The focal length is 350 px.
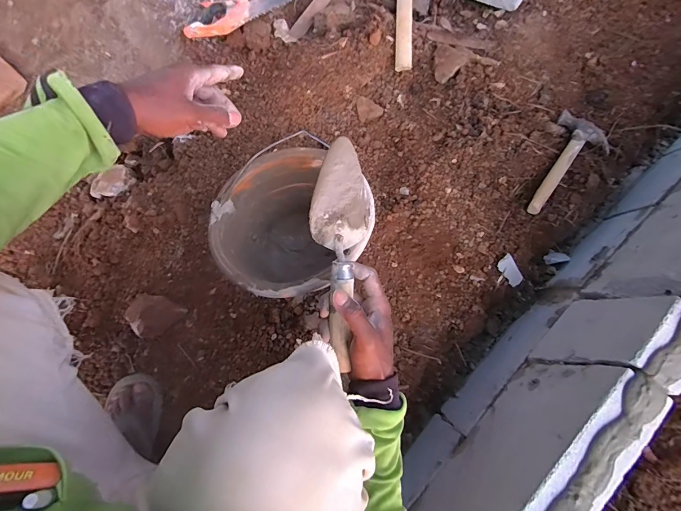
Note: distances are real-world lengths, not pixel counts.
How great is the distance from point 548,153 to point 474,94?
20.7 cm

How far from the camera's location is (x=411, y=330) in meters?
0.666

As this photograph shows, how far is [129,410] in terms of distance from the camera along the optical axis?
2.155 feet

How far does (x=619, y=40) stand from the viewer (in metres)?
0.814

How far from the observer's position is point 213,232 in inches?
21.49

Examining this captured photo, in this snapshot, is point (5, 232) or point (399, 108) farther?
point (399, 108)

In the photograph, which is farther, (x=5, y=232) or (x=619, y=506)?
(x=619, y=506)

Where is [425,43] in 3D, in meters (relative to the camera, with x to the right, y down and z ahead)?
(0.209, -0.518, 0.854)

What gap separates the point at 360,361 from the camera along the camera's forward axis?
38.1cm

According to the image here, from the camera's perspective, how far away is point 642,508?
0.540 metres

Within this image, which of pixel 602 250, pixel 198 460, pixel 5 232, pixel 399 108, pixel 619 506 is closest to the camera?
pixel 198 460

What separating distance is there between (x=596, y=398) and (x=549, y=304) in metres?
0.286

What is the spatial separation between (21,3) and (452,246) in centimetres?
119.5

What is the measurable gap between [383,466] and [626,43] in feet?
3.419

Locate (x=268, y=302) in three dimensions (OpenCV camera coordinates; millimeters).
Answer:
(-141, 91, 678)

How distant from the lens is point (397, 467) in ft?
1.302

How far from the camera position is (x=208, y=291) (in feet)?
2.321

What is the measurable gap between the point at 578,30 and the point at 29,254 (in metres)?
1.422

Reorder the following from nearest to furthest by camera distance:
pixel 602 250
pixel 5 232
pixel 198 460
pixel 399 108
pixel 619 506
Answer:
pixel 198 460 < pixel 5 232 < pixel 619 506 < pixel 602 250 < pixel 399 108

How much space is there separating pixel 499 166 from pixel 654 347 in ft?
1.416

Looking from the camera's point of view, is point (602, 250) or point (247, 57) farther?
point (247, 57)

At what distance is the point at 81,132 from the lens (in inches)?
12.48

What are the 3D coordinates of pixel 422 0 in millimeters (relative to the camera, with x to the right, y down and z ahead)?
(213, -661, 907)
